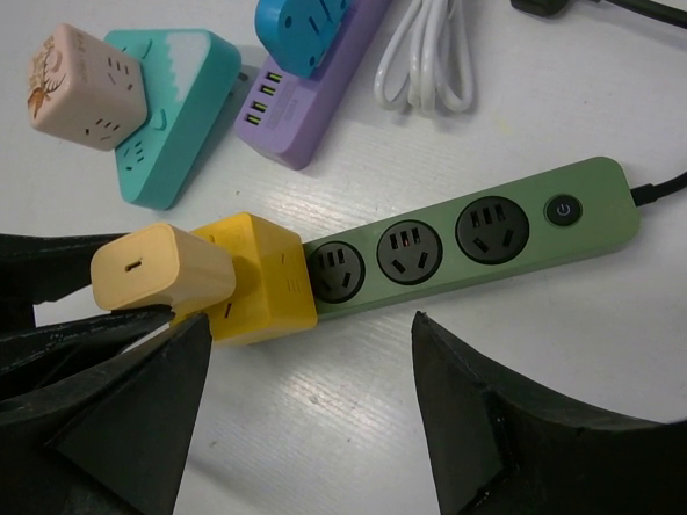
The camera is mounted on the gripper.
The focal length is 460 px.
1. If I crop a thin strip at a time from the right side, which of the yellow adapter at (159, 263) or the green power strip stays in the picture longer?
the yellow adapter
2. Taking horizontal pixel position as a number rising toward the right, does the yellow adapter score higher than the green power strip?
no
